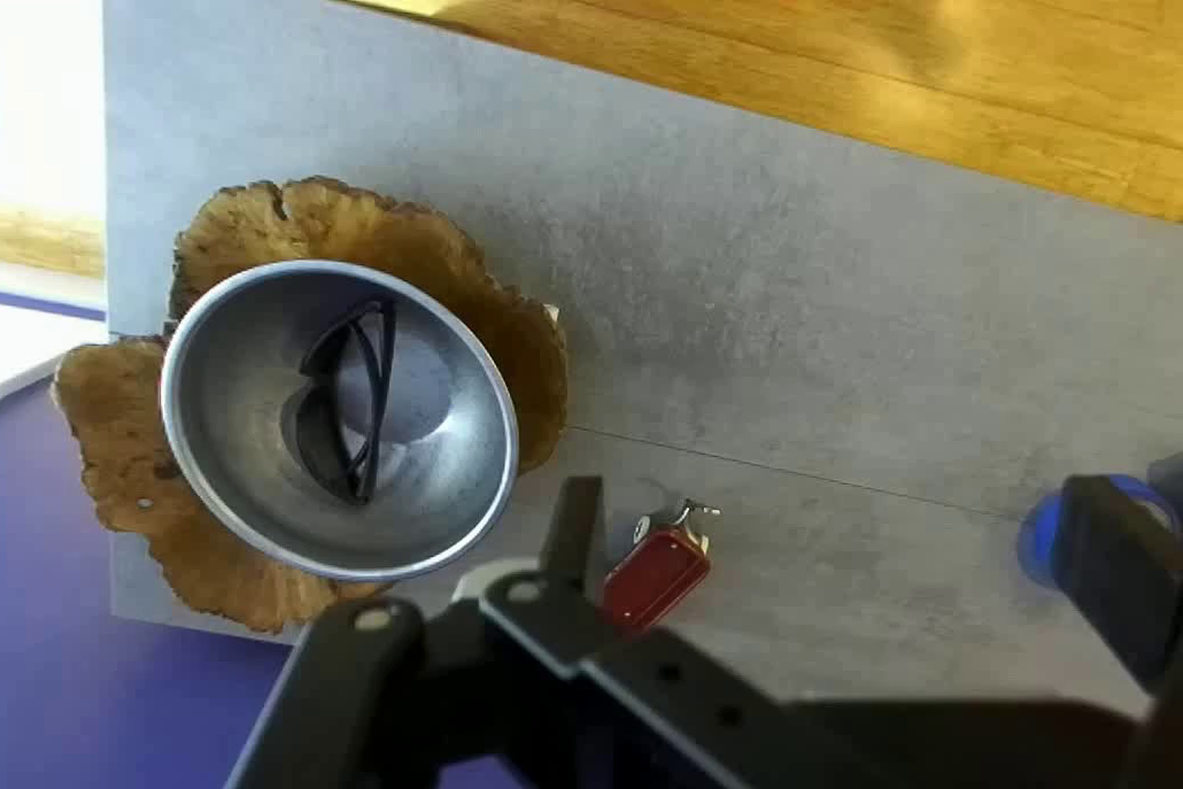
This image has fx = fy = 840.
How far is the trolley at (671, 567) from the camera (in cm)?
58.5
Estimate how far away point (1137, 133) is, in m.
0.978
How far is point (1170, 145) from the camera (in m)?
0.980
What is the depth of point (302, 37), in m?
0.472
